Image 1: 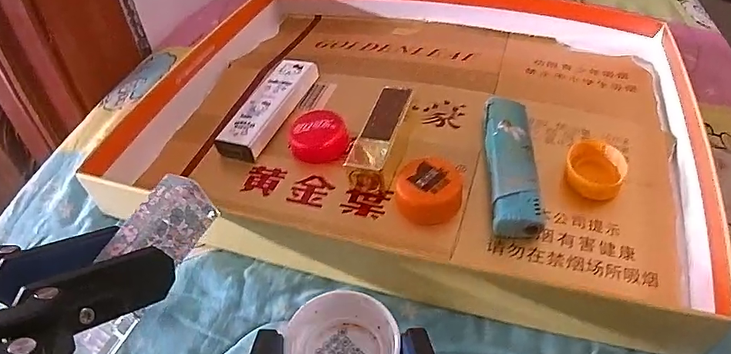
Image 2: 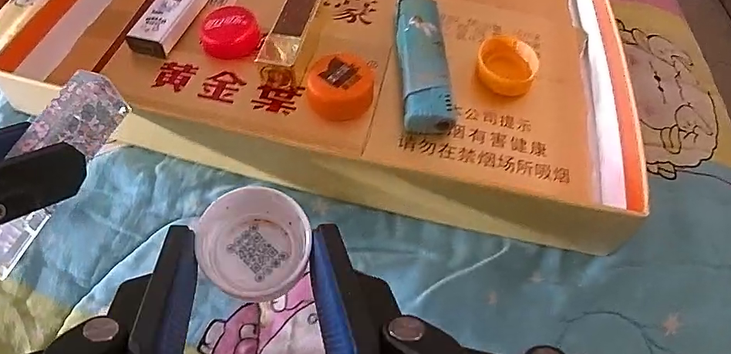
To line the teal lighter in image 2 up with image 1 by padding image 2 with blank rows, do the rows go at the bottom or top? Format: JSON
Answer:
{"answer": "top"}
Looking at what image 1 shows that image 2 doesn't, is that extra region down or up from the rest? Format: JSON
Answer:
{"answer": "up"}
